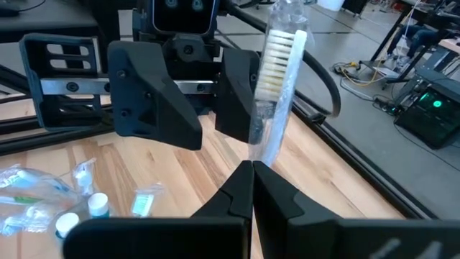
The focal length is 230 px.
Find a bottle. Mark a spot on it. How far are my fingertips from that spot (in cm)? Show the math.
Where the fingertips would meet: pixel (252, 170), depth ≈ 10.9 cm
Bottle: pixel (97, 205), depth ≈ 29.4 cm
Forward = object depth - fingertip depth = 29.4 - 10.9 = 18.5 cm
Right of the fingertips ≈ -17.9 cm
Down from the fingertips ≈ 7.7 cm
Straight-line distance = √(forward² + right² + down²) = √(18.5² + (-17.9)² + 7.7²) = 26.9 cm
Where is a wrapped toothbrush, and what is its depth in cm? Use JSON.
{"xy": [277, 68], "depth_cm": 10.7}
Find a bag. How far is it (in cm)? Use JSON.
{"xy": [25, 188], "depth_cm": 23.1}
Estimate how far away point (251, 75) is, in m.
0.169
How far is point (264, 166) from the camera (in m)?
0.097
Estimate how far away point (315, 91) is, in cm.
285.7
